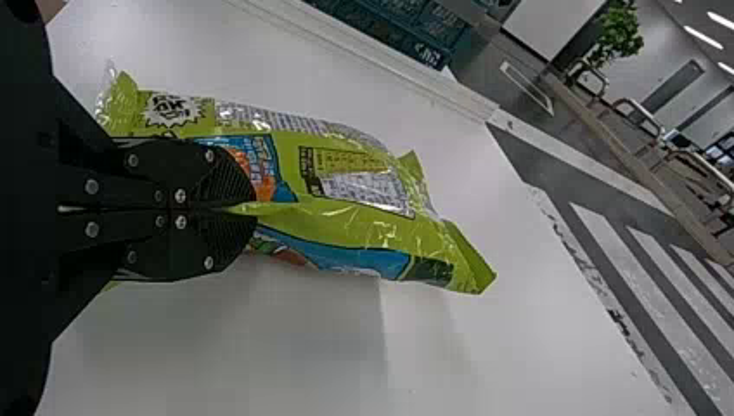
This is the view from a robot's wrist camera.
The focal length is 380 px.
Report the depth value at the surface at x=560, y=63.
(A) 10.18 meters
(B) 19.44 meters
A
Is the surface at x=622, y=257 more distant from the camera than 1 meter?
(A) Yes
(B) No
A
How far back from the lens is the surface at x=613, y=32?
(A) 4.19 meters
(B) 7.24 meters
B
How far does the surface at x=277, y=385 lie from the point of view of this shot?
(A) 0.20 meters
(B) 0.33 meters
(C) 0.56 meters
A
What's the spatial distance between the surface at x=560, y=63 and the surface at x=163, y=392?
(A) 7.10 meters
(B) 11.96 meters
(C) 20.13 meters
B
I need to know: is the surface at x=253, y=340 over 0.3 meters from the camera?
(A) Yes
(B) No
B
